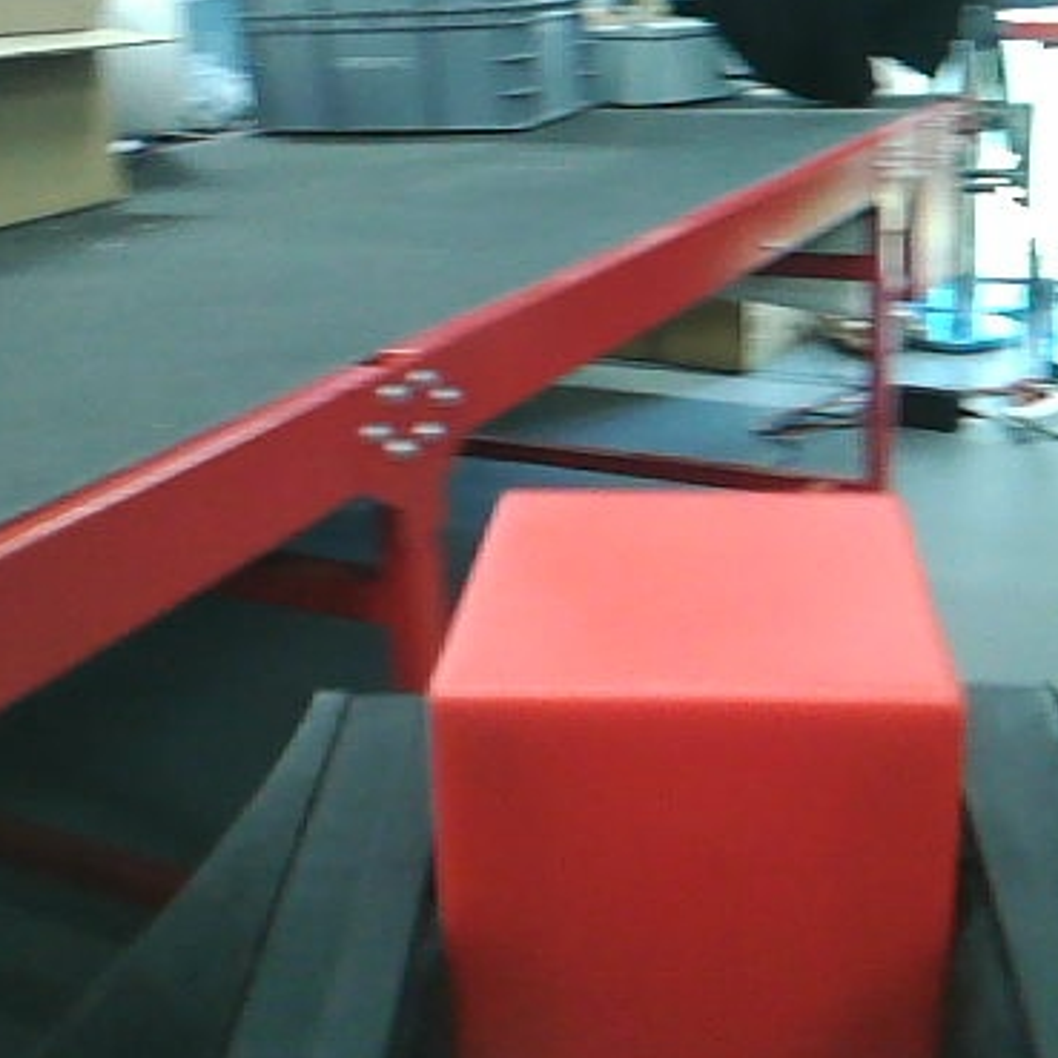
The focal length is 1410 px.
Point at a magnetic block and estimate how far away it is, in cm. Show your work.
Pixel: (701, 718)
Edges: (435, 803), (957, 809)
Span in the image = √((957 - 435)² + (809 - 803)²) = 522 px
Real span ≈ 3.3 cm
Distance from the camera = focal length · real span / span in the image = 1410 · 3.3 / 522 = 8.9 cm
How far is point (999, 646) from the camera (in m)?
2.240
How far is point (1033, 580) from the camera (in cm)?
243.4
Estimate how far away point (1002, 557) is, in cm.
253.5
